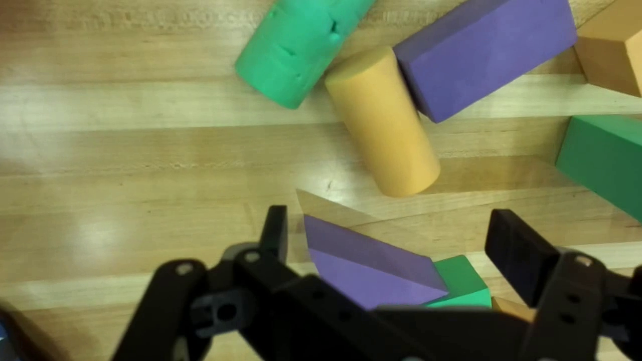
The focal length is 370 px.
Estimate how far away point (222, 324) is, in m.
0.112
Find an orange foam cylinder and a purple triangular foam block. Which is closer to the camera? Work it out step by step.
Orange foam cylinder: pixel (383, 122), depth ≈ 18.1 cm
Purple triangular foam block: pixel (369, 267), depth ≈ 22.8 cm
Depths: 18.1 < 22.8
Answer: orange foam cylinder
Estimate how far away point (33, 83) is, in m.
0.192
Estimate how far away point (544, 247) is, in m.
0.125
